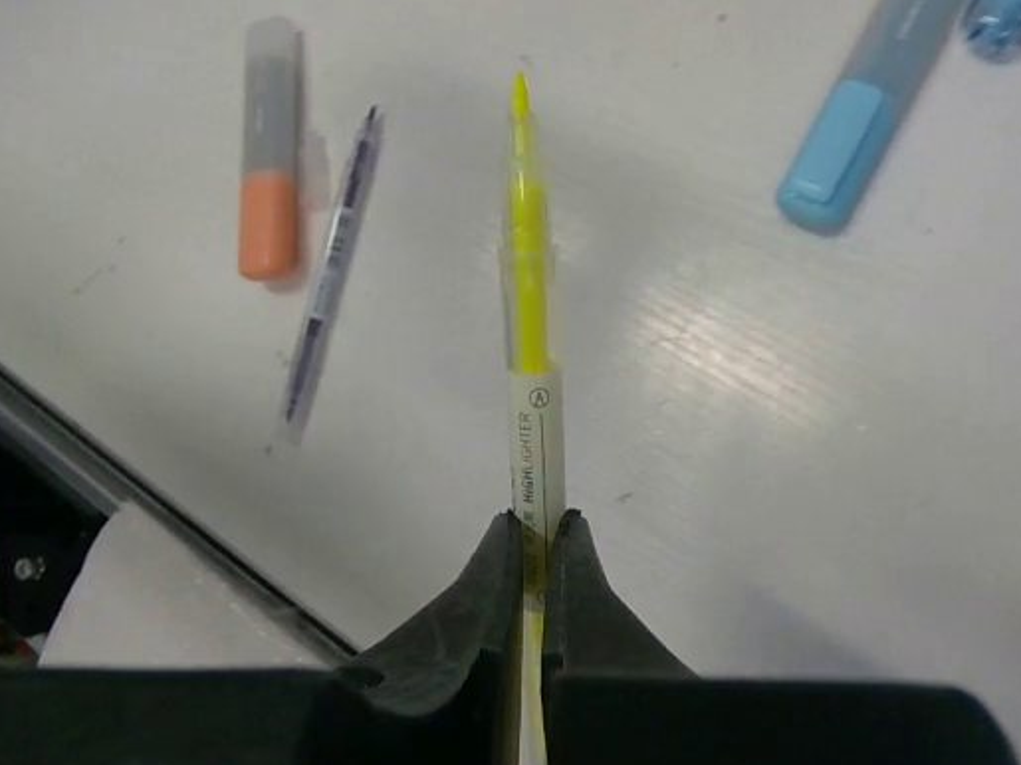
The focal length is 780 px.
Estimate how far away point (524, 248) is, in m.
0.128
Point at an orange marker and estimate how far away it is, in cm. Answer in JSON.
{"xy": [268, 175], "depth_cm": 33.2}
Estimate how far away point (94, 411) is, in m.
0.373
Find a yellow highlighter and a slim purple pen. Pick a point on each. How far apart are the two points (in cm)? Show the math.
Yellow highlighter: pixel (532, 264), depth: about 12.8 cm
Slim purple pen: pixel (328, 264), depth: about 32.8 cm
Gap in the image plane: about 10.6 cm
Depth gap = 32.8 - 12.8 = 20.0 cm
Distance = sqrt(gap in the image plane^2 + depth gap^2) = sqrt(10.6^2 + 20.0^2) = 22.6 cm
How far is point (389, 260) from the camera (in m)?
0.323
